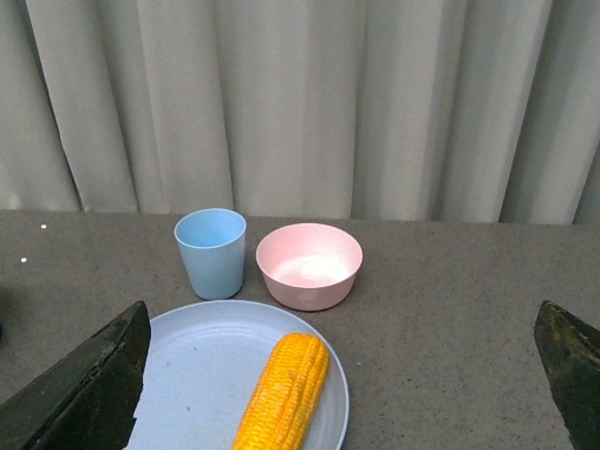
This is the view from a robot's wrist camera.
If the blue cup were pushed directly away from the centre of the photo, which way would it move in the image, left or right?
left
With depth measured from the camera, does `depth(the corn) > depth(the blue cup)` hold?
no
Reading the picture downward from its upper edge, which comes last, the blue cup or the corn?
the corn
